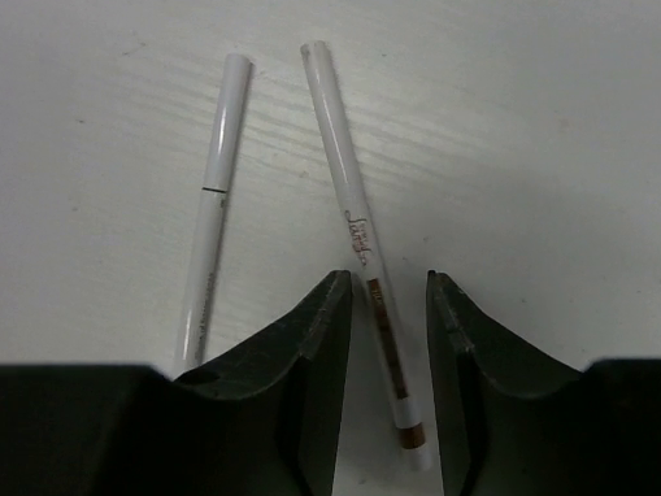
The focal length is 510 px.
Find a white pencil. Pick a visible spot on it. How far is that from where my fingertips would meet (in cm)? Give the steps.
Where the fingertips would meet: at (387, 284), depth ≈ 14.9 cm
White pencil: at (351, 195), depth ≈ 15.2 cm
Ahead = object depth - fingertip depth = 15.2 - 14.9 = 0.3 cm
Right of the fingertips ≈ -1.1 cm
Down from the fingertips ≈ -2.6 cm
Distance = √(ahead² + right² + down²) = √(0.3² + (-1.1)² + (-2.6)²) = 2.8 cm
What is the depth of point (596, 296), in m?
0.15
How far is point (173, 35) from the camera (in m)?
0.15
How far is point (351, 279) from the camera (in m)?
0.15
